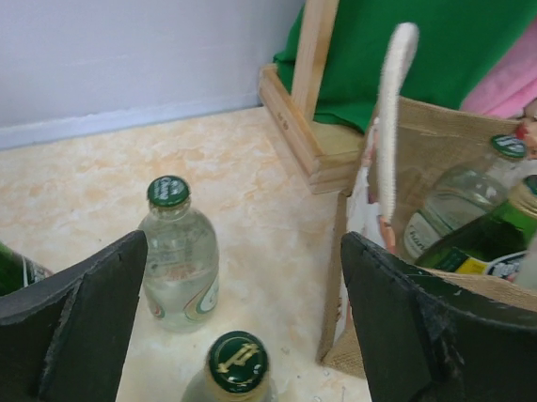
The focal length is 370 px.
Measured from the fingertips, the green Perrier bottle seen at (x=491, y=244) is 8.0 inches away.
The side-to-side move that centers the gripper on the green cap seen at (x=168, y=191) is 1.9 inches to the left.
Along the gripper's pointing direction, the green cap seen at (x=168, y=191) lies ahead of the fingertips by 2.7 inches.
